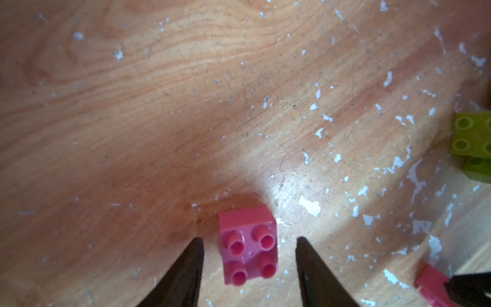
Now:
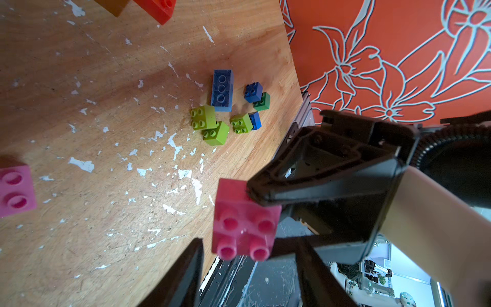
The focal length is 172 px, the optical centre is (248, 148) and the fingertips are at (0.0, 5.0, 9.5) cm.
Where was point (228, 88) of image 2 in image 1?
out of view
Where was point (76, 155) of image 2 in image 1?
[305, 194]
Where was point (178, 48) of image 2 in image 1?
out of view
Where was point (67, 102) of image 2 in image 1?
[305, 122]
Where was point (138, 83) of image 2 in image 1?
[385, 78]
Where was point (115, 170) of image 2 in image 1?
[340, 216]
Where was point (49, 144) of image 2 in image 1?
[284, 180]
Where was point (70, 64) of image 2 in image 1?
[314, 65]
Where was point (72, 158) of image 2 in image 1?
[301, 197]
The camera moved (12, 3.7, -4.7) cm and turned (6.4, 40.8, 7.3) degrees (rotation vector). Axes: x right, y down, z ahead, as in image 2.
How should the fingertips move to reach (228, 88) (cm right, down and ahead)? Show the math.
Same point in image 1: out of view, so can't triangulate
Depth ≈ 28.9 cm
Right of the camera ≈ -3.3 cm
Down from the camera ≈ -9.4 cm
Offset = (right, down, depth) − fingertips = (-3.3, -9.4, 28.9) − (0.0, 5.0, 9.5) = (-3.3, -14.4, 19.4) cm
Between the fingers? no
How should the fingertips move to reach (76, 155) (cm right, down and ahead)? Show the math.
Same point in image 1: (305, 194)
Lens distortion: small
With the camera's turn undone = (305, 194) rotated by (-6.4, -40.8, -7.3) degrees = (184, 217)
Disparity in x = 184 − 76 = 108 px
Pixels from centre = 184 − 248 = -64 px
Depth = (focal length × move right − pixels from centre × move ahead) ÷ disparity = (172 × 12 − (-64) × (-4.7)) ÷ 108 = (2064 − 300.8) ÷ 108 = 1763.2 ÷ 108 = 16.3 cm
Right of the camera = (x − centre x) × depth ÷ focal length = (76 − 248) × 16.3 ÷ 172 = -16.3 cm
Down from the camera = (y − centre y) × depth ÷ focal length = (155 − 148) × 16.3 ÷ 172 = 0.7 cm
Offset = (right, down, depth) − fingertips = (-16.3, 0.7, 16.3) − (0.0, 5.0, 9.5) = (-16.3, -4.3, 6.8) cm
Between the fingers? no
